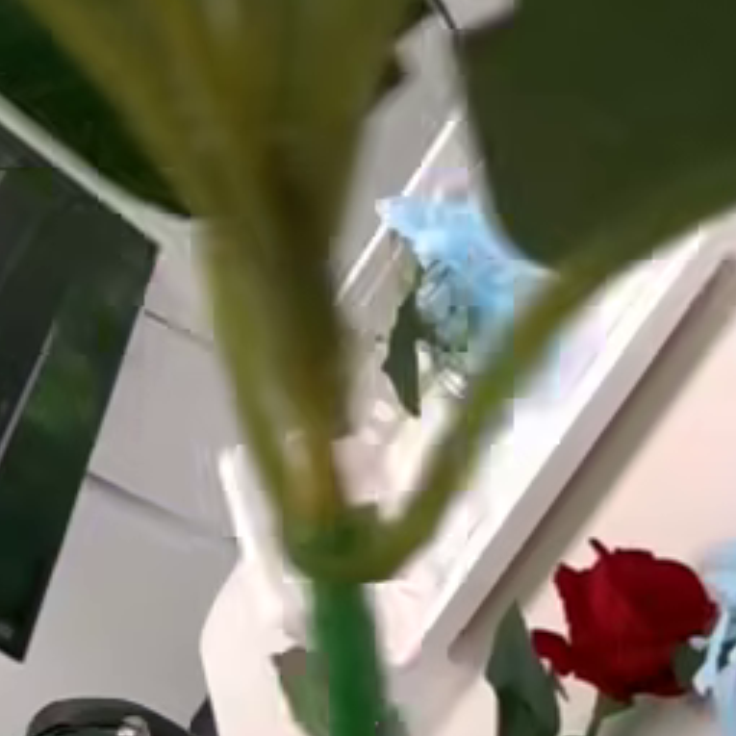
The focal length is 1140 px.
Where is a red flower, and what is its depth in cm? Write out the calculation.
Location: (621, 624)
Edge pixels: (596, 688), (651, 555)
Size in the image = √((651 - 596)² + (688 - 555)²) = 144 px
Actual size ≈ 6.8 cm
Depth = focal length × actual size / size in the image = 1140 × 6.8 / 144 = 53.8 cm
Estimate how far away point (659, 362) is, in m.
0.682
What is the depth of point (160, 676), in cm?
242.1
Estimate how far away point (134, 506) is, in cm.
202.6
